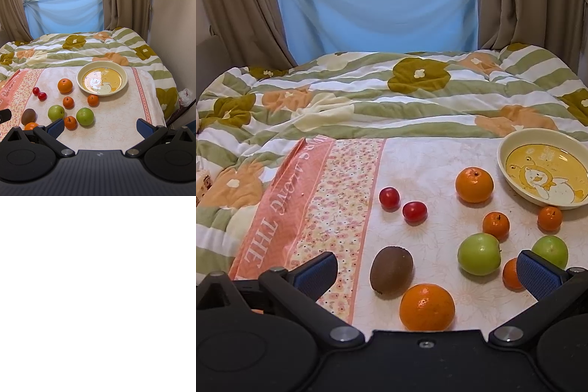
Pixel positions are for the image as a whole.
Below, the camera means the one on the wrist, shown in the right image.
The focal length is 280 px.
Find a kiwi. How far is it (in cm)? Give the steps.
Position in the image: (391, 270)
Endpoints: (372, 262), (411, 281)
Apparent size = √((411 - 372)² + (281 - 262)²) = 43 px
Actual size ≈ 5.3 cm
Depth = focal length · actual size / apparent size = 280 · 5.3 / 43 = 34.5 cm
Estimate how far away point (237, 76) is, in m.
1.054
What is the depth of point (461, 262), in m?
0.331
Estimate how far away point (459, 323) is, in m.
0.301
